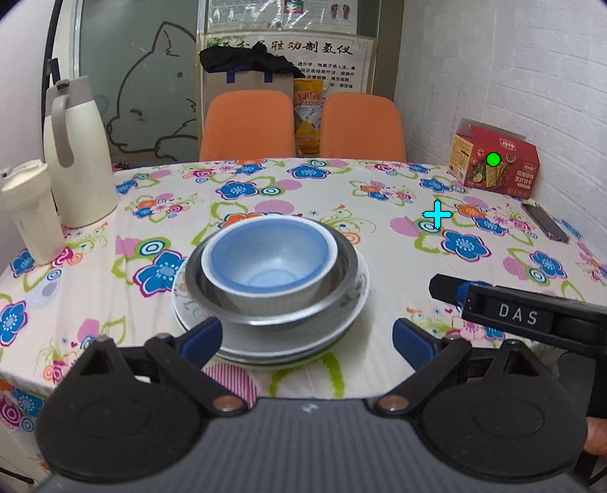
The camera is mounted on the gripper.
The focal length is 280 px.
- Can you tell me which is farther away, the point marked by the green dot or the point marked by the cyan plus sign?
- the point marked by the green dot
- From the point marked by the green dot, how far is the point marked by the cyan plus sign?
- 28.7 centimeters
